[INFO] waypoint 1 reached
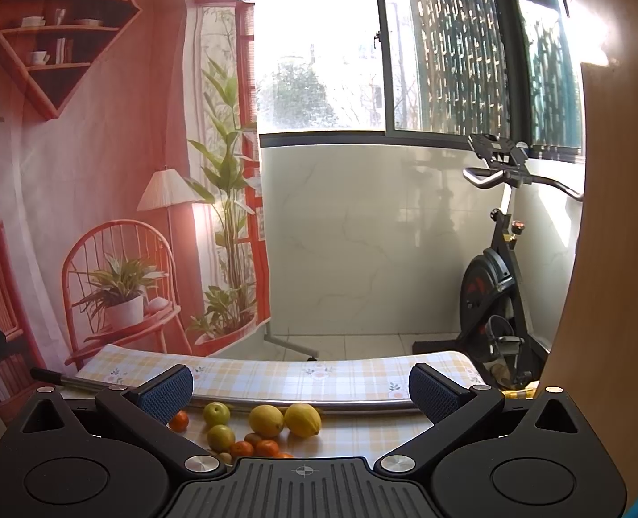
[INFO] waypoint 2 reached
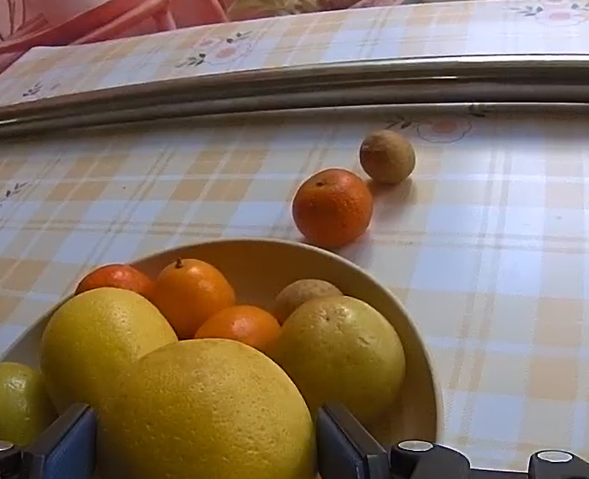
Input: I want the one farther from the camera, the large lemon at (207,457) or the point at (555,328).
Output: point at (555,328)
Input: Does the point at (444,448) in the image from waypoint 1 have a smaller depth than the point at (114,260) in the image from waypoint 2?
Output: Yes
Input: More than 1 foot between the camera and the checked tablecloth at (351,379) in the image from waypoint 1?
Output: Yes
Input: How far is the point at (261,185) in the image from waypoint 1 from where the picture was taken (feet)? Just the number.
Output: 4.6
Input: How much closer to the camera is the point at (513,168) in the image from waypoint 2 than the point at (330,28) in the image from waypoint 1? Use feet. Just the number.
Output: 3.7
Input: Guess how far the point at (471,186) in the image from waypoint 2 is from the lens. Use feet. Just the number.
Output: 1.0
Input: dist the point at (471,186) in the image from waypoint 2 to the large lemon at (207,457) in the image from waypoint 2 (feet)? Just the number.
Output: 0.8
